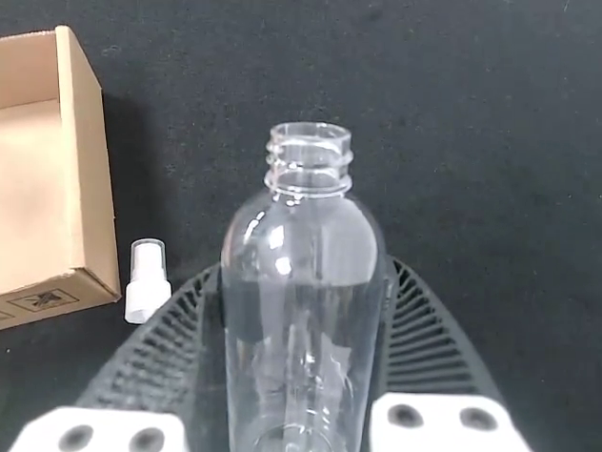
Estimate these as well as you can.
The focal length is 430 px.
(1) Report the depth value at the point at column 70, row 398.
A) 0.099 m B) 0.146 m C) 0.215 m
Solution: C) 0.215 m
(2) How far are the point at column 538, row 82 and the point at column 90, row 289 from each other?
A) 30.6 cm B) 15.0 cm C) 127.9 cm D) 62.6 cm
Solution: A) 30.6 cm
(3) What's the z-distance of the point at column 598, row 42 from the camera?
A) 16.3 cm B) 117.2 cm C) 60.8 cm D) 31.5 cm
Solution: D) 31.5 cm
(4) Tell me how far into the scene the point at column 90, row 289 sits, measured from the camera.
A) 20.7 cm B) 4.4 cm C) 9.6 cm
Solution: A) 20.7 cm
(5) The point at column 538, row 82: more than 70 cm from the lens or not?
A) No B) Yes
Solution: A) No
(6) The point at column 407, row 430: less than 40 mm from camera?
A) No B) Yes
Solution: A) No
